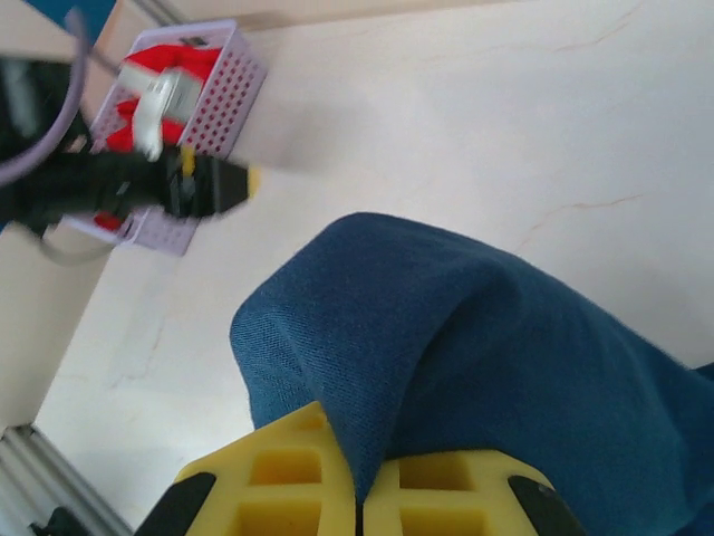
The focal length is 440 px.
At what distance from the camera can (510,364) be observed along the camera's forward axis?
95mm

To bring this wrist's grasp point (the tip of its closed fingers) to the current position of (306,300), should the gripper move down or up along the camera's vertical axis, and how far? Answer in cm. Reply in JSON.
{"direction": "up", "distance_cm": 2.7}

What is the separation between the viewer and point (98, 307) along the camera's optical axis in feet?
2.218

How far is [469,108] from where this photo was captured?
1.505ft

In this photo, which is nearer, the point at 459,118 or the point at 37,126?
the point at 37,126

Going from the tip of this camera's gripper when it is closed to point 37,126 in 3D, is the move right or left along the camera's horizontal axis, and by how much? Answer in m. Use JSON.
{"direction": "left", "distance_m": 0.237}

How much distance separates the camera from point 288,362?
0.280ft

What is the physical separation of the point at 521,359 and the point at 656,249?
1.018 ft

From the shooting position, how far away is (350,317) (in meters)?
0.078

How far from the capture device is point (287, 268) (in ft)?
0.302

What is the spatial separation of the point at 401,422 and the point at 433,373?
0.011 metres

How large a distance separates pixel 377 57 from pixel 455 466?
562mm

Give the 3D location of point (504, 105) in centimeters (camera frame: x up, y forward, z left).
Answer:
(16.4, 43.9, -15.1)

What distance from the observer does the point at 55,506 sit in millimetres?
579

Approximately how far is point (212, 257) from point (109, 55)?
0.403m

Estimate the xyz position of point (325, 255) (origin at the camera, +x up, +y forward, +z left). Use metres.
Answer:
(0.003, 0.094, 0.006)

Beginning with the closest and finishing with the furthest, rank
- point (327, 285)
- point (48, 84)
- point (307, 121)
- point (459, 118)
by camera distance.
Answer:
point (327, 285) < point (48, 84) < point (459, 118) < point (307, 121)

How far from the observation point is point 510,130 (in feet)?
1.406

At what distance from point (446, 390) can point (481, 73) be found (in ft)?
1.520

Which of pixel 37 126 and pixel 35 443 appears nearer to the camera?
pixel 37 126

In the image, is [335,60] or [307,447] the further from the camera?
[335,60]

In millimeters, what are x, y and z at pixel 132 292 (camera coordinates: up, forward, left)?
(-35, 645, 330)

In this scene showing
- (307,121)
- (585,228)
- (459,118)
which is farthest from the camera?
(307,121)

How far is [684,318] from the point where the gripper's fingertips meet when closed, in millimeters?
325

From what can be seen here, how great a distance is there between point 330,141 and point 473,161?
0.188m

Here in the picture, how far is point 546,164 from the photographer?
40.0 cm

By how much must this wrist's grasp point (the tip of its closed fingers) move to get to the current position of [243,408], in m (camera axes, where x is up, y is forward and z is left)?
(-0.120, 0.387, 0.124)
